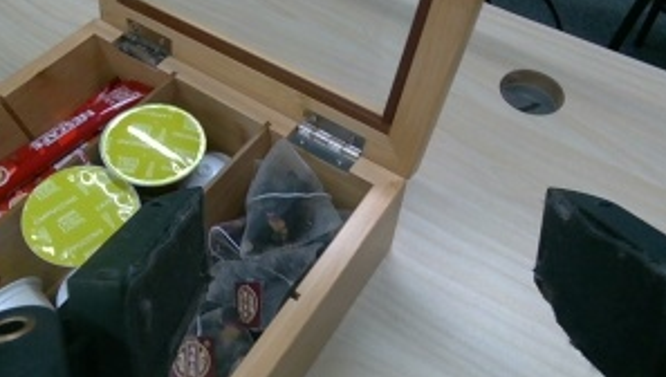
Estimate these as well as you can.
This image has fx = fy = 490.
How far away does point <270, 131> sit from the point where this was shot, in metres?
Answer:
Estimated at 0.263 meters.
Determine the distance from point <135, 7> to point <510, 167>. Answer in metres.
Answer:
Straight line: 0.267 meters.
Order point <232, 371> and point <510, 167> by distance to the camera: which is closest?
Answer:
Point <232, 371> is closest.
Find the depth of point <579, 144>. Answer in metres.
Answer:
0.353 meters or so.
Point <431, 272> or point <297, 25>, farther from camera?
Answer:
Point <431, 272>, by depth.
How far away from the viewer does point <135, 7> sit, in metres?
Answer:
Approximately 0.295 meters.
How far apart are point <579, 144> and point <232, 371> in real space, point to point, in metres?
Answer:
Somewhere around 0.287 meters.
